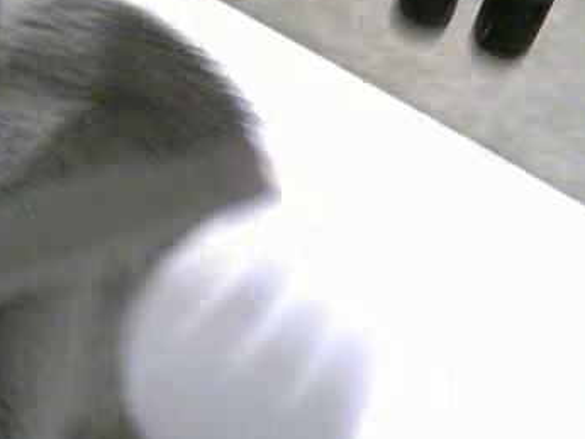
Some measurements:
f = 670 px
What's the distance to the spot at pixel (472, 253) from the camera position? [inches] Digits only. 18.5
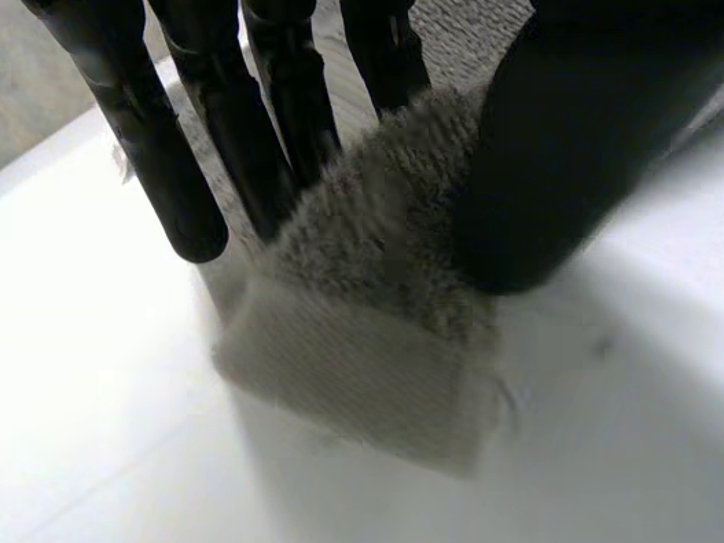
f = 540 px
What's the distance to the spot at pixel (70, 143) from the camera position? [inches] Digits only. 20.5
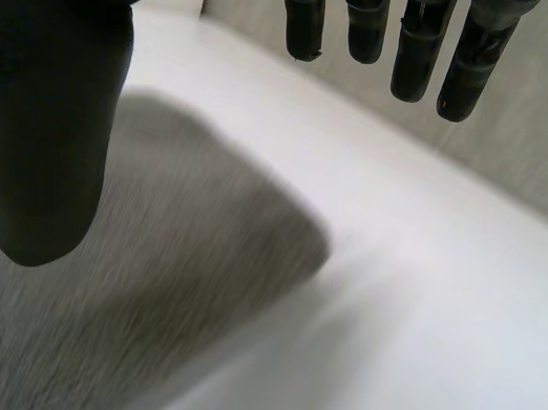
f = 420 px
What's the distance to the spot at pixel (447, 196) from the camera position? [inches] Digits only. 21.0
